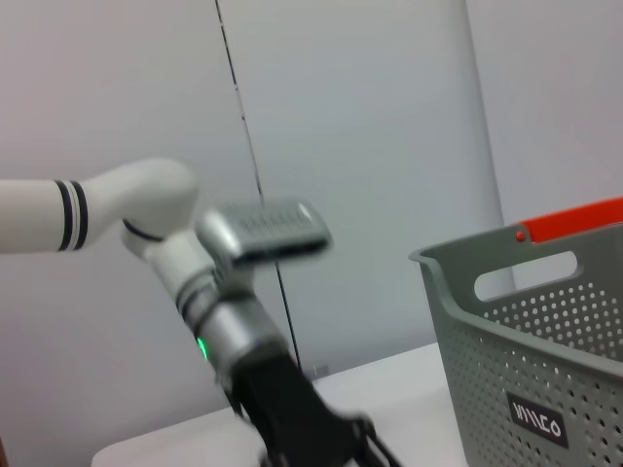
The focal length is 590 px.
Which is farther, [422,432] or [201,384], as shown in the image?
[201,384]

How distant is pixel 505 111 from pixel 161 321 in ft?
1.897

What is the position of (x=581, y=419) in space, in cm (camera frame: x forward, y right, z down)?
(33.2, 14.7, 10.3)

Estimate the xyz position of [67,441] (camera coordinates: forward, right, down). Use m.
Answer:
(0.823, -0.345, 0.286)

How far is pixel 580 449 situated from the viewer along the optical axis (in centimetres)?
34.0

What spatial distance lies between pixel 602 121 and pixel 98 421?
76.7cm

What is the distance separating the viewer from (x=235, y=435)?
2.294ft

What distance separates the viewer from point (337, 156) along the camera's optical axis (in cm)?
87.7

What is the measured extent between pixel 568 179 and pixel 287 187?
383 mm

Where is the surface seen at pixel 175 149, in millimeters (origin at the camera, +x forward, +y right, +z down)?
(829, -199, -120)

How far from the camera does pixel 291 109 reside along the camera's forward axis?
33.73 inches

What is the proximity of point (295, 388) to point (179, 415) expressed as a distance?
1.485 ft

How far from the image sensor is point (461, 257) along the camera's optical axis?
54.0cm

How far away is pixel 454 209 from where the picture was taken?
0.921 metres

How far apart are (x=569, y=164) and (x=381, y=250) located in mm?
289

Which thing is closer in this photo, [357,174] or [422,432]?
[422,432]

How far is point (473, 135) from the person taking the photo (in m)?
0.914

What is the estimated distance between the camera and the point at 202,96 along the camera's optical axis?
830 millimetres

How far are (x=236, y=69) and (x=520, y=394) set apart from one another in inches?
24.15

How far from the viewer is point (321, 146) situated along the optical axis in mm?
871

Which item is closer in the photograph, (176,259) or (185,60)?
(176,259)
